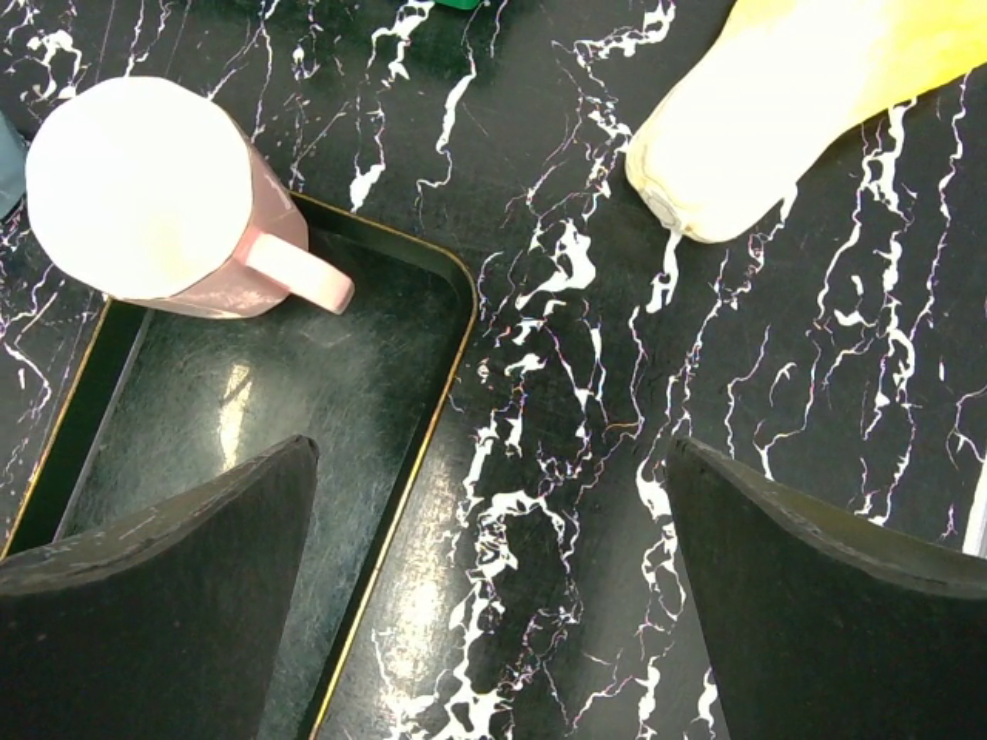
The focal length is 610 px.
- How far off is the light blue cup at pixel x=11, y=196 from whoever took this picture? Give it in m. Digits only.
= 0.330
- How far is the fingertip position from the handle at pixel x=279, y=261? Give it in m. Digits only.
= 0.133
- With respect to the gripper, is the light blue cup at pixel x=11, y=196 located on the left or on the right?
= left
